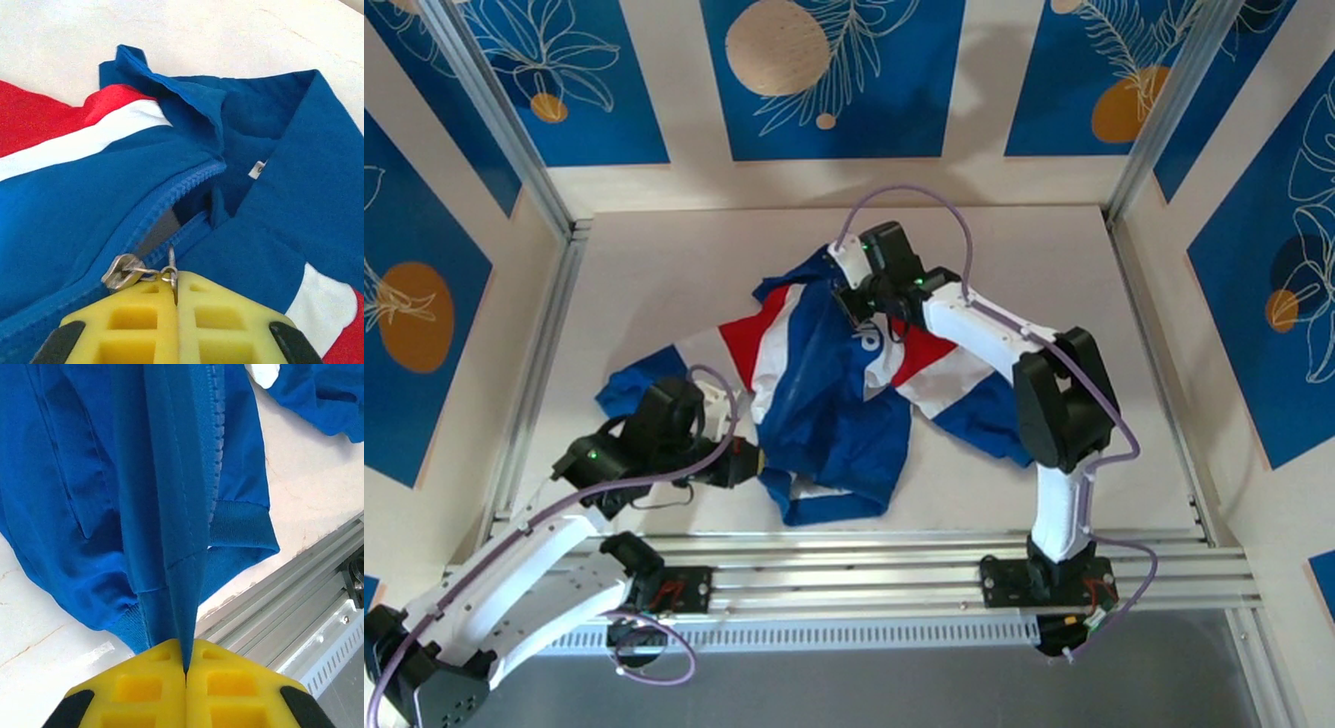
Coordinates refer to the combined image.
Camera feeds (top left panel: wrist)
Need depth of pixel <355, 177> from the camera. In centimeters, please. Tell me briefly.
The estimated depth of pixel <355, 177> from the camera is 22.0 cm.

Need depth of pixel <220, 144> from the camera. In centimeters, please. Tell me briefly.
The estimated depth of pixel <220, 144> from the camera is 21.4 cm.

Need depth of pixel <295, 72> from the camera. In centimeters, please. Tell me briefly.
The estimated depth of pixel <295, 72> from the camera is 27.1 cm.

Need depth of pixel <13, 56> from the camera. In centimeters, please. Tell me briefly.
The estimated depth of pixel <13, 56> from the camera is 28.4 cm.

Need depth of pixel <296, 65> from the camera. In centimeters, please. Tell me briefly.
The estimated depth of pixel <296, 65> from the camera is 29.0 cm.

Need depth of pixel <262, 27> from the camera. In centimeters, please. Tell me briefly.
The estimated depth of pixel <262, 27> from the camera is 30.5 cm.

